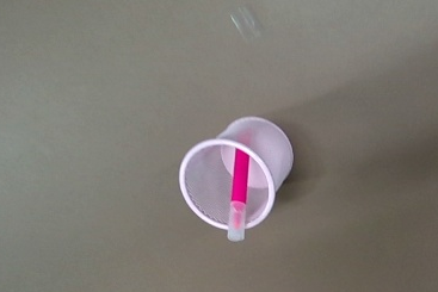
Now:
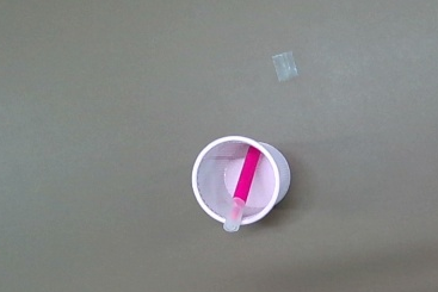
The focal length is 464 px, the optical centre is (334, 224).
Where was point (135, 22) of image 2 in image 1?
[72, 16]
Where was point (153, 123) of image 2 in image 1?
[134, 123]
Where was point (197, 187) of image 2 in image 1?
[190, 200]
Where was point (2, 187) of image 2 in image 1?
[29, 217]
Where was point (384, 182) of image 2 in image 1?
[397, 129]
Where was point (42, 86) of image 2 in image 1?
[16, 113]
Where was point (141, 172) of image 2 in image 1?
[142, 175]
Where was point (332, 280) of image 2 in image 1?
[365, 241]
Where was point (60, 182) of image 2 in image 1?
[75, 202]
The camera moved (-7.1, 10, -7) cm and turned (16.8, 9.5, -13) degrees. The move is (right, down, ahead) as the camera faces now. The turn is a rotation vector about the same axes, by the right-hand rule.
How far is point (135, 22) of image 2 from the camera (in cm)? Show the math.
In image 1: (72, 16)
Lens distortion: small
Corrected for the turn = (72, 16) rotated by (-16.8, -9.5, 13) degrees = (35, 91)
Parallax in x = 35 - 135 = -100 px
Pixels from centre = 35 - 334 = -299 px
Depth = (focal length · move right - pixels from centre · move ahead) / parallax = (464 · (-7.1) - (-299) · (-7)) / (-100) = (-3294.4 - 2093) / (-100) = -5387.4 / (-100) = 53.9 cm
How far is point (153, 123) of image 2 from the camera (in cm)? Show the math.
In image 1: (134, 123)
Lens distortion: small
Corrected for the turn = (134, 123) rotated by (-16.8, -9.5, 13) degrees = (59, 204)
Parallax in x = 59 - 153 = -94 px
Pixels from centre = 59 - 334 = -275 px
Depth = (focal length · move right - pixels from centre · move ahead) / parallax = (464 · (-7.1) - (-275) · (-7)) / (-94) = (-3294.4 - 1925) / (-94) = -5219.4 / (-94) = 55.5 cm
